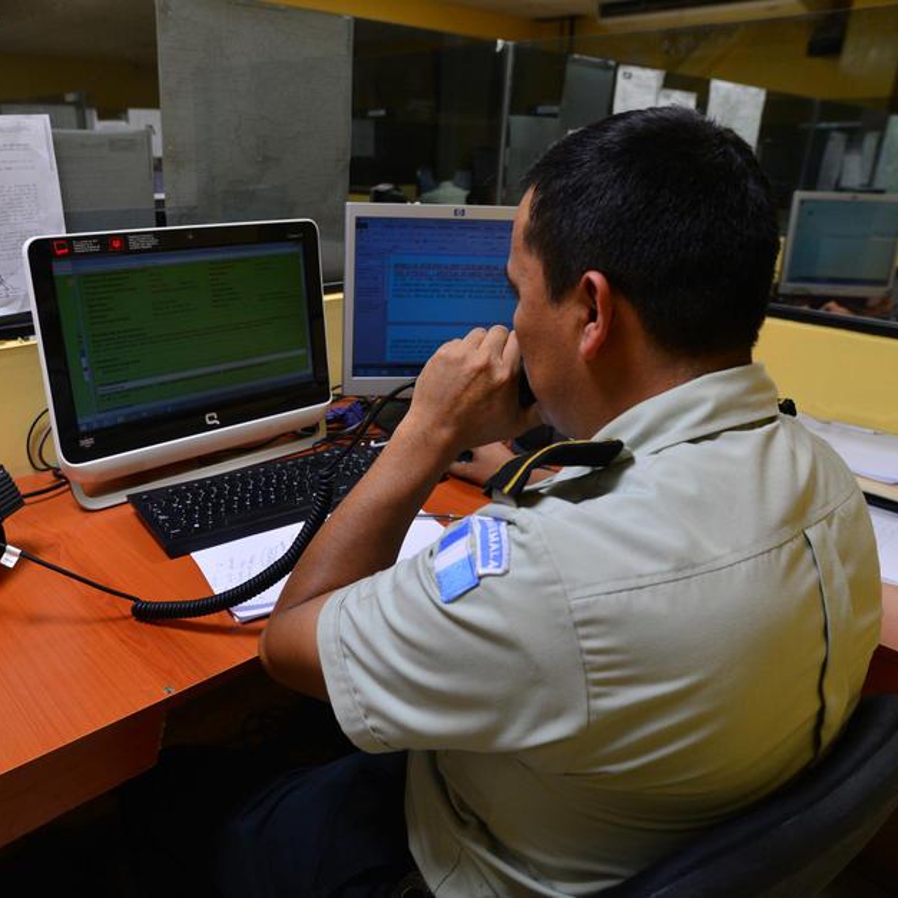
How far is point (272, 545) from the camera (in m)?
1.092
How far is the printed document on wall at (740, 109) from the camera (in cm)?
310.2
